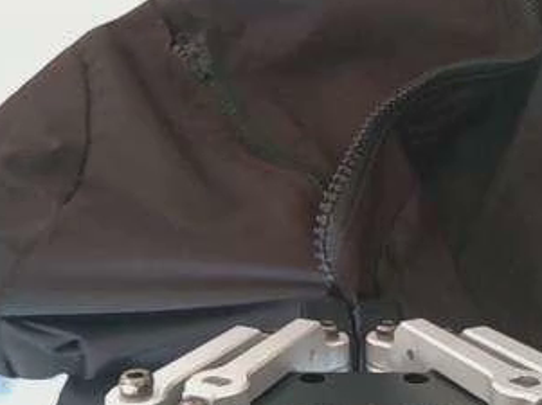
measured depth of pixel (233, 36) - 36.0 cm
pixel (47, 359) distance from pixel (107, 54) - 15.7 cm
pixel (56, 326) camera distance - 27.8 cm
